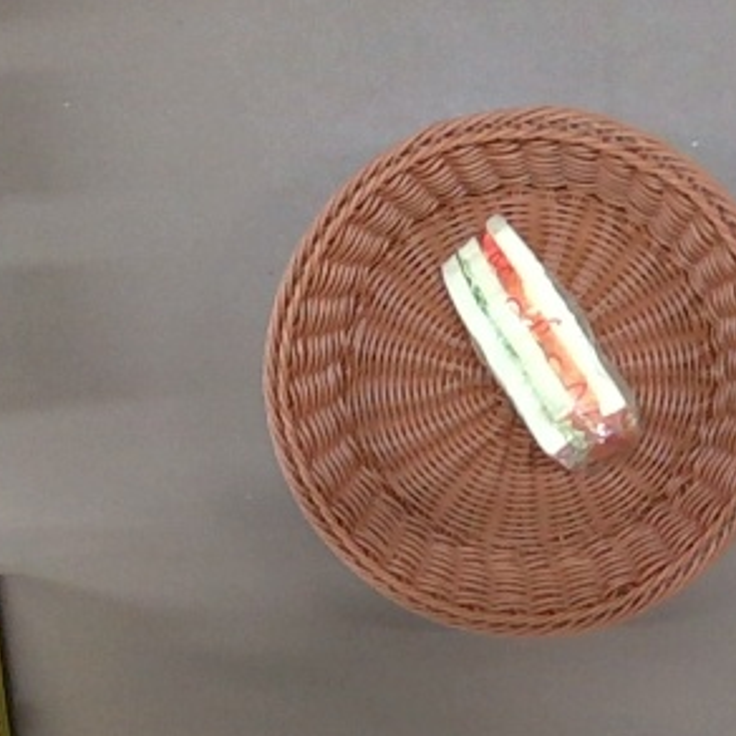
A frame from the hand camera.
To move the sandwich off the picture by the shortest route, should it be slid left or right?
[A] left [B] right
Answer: [B] right
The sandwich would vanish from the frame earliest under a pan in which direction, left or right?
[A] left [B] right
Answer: [A] left
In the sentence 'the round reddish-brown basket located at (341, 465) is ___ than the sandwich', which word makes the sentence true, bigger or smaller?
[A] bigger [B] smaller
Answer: [A] bigger
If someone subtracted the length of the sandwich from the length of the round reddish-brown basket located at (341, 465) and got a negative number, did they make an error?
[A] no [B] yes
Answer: [B] yes
